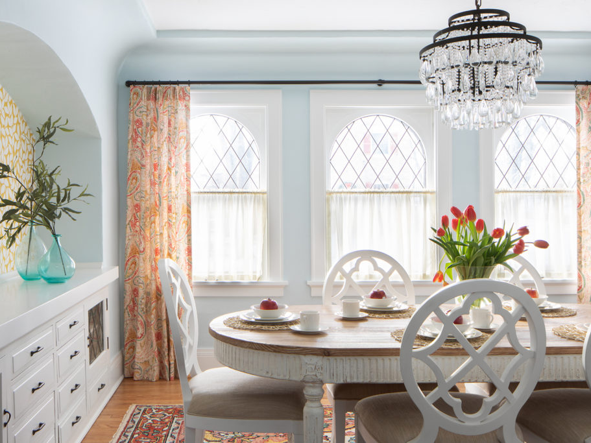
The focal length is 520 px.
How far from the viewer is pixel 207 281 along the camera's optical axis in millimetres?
3940

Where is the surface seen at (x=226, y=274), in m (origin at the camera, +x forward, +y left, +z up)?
(3.98, 0.53, -0.41)

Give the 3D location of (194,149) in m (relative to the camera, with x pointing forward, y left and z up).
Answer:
(4.00, 0.77, 0.55)

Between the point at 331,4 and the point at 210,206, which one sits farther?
the point at 210,206

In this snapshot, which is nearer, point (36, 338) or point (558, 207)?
point (36, 338)

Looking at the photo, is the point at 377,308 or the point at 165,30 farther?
the point at 165,30

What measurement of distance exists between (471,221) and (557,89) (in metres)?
2.41

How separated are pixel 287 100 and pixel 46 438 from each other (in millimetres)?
2725

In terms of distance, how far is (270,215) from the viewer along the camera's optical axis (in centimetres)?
394

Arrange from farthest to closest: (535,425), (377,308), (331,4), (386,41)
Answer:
(386,41)
(331,4)
(377,308)
(535,425)

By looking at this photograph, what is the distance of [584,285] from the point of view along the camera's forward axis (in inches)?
154

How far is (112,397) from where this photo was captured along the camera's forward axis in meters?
3.43

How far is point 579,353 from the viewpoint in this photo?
72.6 inches

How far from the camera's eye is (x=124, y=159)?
3.91 m

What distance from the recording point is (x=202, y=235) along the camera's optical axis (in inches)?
157

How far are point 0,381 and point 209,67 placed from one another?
277 centimetres

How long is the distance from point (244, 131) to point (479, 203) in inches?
73.8

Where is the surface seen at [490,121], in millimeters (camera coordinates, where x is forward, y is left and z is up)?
(2363, -877, 450)

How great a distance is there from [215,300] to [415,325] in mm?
2581

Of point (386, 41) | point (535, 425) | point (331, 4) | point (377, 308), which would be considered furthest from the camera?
point (386, 41)

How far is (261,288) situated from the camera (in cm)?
393

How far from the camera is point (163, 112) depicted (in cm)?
380

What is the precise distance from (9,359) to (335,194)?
263 centimetres
